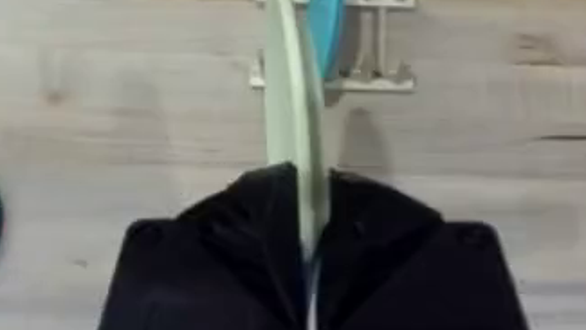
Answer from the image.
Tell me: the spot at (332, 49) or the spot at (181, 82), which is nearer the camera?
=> The spot at (332, 49), it seems.
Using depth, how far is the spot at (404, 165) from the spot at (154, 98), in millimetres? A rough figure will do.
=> Just about 203 millimetres.
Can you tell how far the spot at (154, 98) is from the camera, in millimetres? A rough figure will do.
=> Around 520 millimetres.
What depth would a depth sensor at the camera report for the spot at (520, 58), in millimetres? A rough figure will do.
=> 521 millimetres.
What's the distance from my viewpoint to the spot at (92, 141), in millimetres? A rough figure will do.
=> Looks like 517 millimetres.
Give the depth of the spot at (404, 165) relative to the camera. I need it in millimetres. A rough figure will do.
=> 512 millimetres from the camera.
